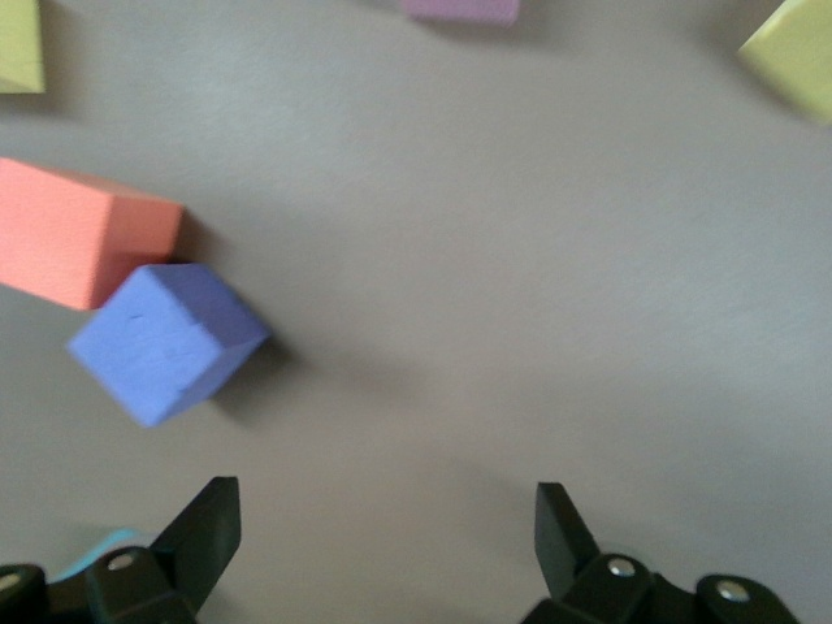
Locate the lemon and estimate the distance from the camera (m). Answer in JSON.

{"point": null, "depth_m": null}

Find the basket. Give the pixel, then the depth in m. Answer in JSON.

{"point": null, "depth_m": null}

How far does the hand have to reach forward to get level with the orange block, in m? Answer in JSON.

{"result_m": 0.085}

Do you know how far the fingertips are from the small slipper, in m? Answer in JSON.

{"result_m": null}

